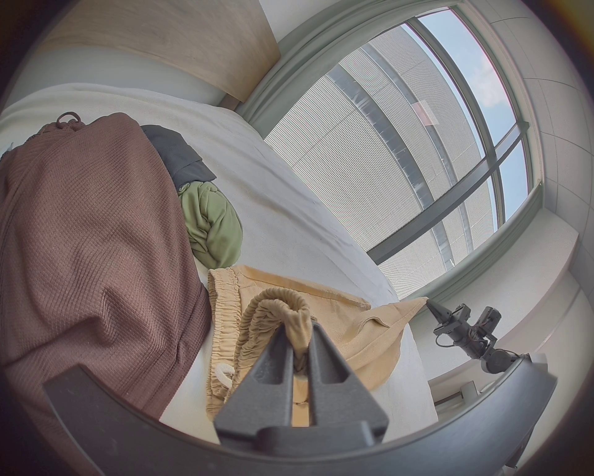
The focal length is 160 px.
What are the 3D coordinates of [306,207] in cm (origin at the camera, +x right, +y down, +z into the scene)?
(3.9, -13.0, 66.4)

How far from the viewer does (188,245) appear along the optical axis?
0.157 metres

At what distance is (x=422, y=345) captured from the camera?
1310 mm

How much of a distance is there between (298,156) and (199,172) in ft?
3.312

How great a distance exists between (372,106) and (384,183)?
578 millimetres

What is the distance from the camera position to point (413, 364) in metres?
0.564

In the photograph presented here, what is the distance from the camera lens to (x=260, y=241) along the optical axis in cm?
29.8

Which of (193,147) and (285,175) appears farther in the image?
(285,175)

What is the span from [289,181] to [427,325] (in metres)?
2.148

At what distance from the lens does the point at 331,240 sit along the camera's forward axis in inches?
25.50

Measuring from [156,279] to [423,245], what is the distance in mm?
1772

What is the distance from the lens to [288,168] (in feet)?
3.058

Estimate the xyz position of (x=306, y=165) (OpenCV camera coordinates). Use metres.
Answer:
(0.065, -0.528, 1.104)

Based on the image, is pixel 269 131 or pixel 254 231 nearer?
pixel 254 231

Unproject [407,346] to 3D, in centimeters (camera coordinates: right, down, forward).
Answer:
(58.8, 57.5, 64.5)

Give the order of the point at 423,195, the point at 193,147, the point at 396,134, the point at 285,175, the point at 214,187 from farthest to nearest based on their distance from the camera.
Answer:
the point at 423,195
the point at 396,134
the point at 285,175
the point at 193,147
the point at 214,187

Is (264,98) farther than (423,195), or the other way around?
(423,195)

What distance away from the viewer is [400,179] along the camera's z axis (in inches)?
43.62

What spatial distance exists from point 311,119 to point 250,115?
1.321 feet

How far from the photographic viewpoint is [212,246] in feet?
0.593

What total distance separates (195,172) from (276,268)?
8.08 inches

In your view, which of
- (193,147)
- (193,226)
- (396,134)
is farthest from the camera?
(396,134)

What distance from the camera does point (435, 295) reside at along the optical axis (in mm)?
1385
